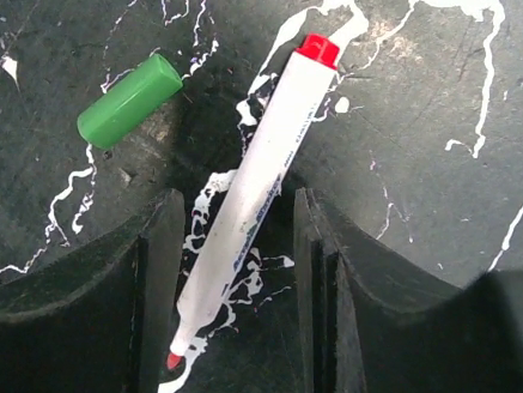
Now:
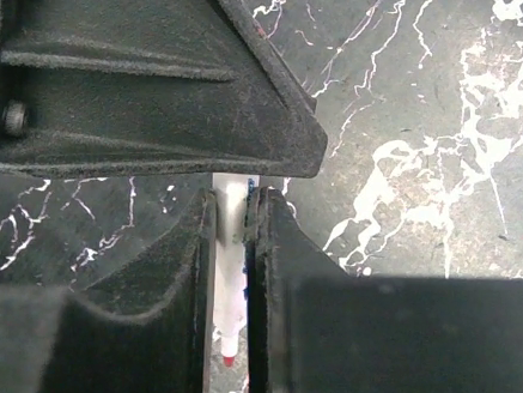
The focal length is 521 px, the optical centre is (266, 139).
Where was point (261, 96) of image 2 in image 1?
moved
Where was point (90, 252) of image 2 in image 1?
out of view
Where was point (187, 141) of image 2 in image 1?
moved
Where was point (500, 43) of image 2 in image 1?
out of view
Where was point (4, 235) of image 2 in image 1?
out of view
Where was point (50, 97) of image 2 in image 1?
out of view
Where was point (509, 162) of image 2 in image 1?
out of view
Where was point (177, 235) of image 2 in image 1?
on the gripper
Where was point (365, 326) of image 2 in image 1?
on the gripper
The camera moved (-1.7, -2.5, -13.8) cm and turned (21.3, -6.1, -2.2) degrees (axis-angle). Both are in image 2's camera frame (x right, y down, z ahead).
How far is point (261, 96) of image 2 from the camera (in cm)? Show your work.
Same point in image 1: it moved, so can't triangulate
Depth ~ 12.1 cm
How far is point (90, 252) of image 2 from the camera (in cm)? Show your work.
Same point in image 1: out of view, so can't triangulate
Depth ~ 30.0 cm
